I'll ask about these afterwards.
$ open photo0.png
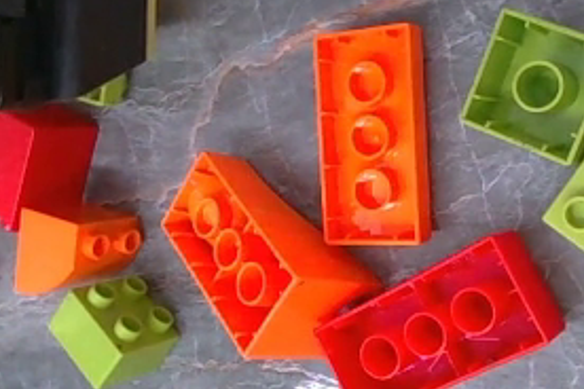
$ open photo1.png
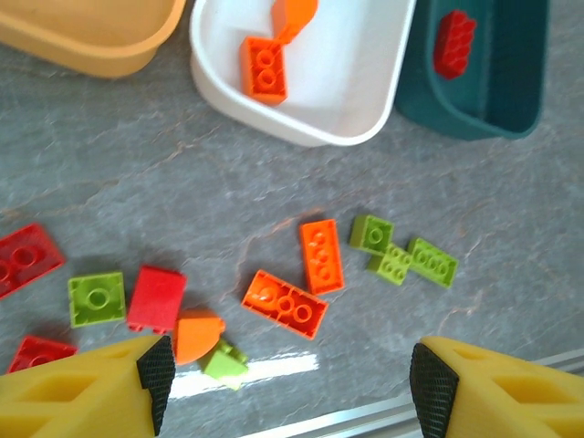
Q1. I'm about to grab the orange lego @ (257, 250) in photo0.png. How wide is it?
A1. 0.039 m.

